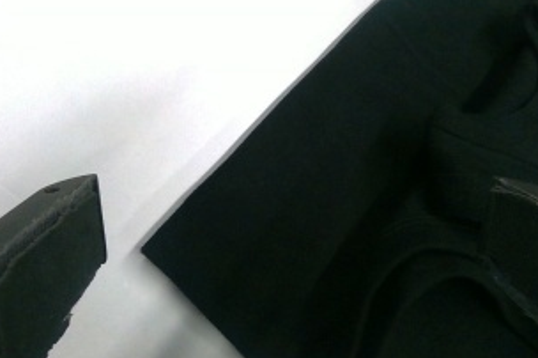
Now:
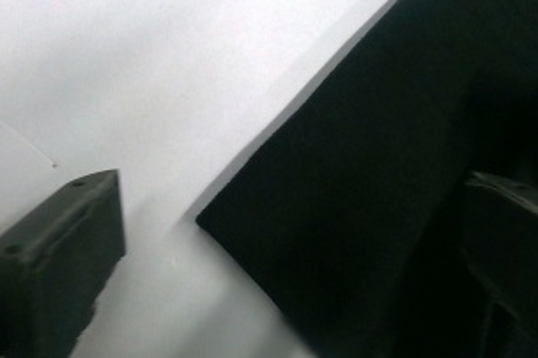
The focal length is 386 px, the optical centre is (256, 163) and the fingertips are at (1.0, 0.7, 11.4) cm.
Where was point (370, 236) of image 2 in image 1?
[287, 259]
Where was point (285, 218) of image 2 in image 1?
[215, 247]
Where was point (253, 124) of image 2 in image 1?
[193, 173]
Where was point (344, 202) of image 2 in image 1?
[264, 232]
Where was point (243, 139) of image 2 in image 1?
[184, 185]
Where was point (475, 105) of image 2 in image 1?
[386, 144]
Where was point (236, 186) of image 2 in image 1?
[175, 223]
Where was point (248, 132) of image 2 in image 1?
[188, 179]
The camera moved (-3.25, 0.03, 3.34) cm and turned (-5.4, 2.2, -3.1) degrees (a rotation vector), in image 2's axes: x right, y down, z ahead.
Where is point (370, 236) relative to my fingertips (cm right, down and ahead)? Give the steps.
Match in image 1: (287, 259)
Lens distortion: small
Without the rotation = (287, 259) rotated by (5.4, -2.2, 3.1) degrees = (268, 222)
Parallax in x = 268 - 370 = -102 px
Pixels from centre = 268 - 256 = 12 px
Depth = (focal length * move right - pixels from centre * move ahead) / parallax = (386 * (-3.25) - 12 * 3.34) / (-102) = (-1254.5 - 40.08) / (-102) = -1294.58 / (-102) = 12.7 cm
Right of the camera = (x - centre x) * depth / focal length = (370 - 256) * 12.7 / 386 = 3.8 cm
Down from the camera = (y - centre y) * depth / focal length = (236 - 163) * 12.7 / 386 = 2.4 cm
Offset = (right, down, depth) - fingertips = (3.8, 2.4, 12.7) - (1.0, 0.7, 11.4) = (2.8, 1.7, 1.3) cm
Between the fingers? no
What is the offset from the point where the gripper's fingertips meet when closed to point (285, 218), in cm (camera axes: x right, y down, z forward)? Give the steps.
Match in image 1: (215, 247)
Lens distortion: small
Without the rotation = (215, 247) rotated by (5.4, -2.2, 3.1) degrees = (197, 207)
Parallax in x = 197 - 285 = -88 px
Pixels from centre = 197 - 256 = -59 px
Depth = (focal length * move right - pixels from centre * move ahead) / parallax = (386 * (-3.25) - (-59) * 3.34) / (-88) = (-1254.5 - (-197.06)) / (-88) = -1057.44 / (-88) = 12.0 cm
Right of the camera = (x - centre x) * depth / focal length = (285 - 256) * 12.0 / 386 = 0.9 cm
Down from the camera = (y - centre y) * depth / focal length = (218 - 163) * 12.0 / 386 = 1.7 cm
Offset = (right, down, depth) - fingertips = (0.9, 1.7, 12.0) - (1.0, 0.7, 11.4) = (-0.1, 1.0, 0.6) cm
Between the fingers? maybe
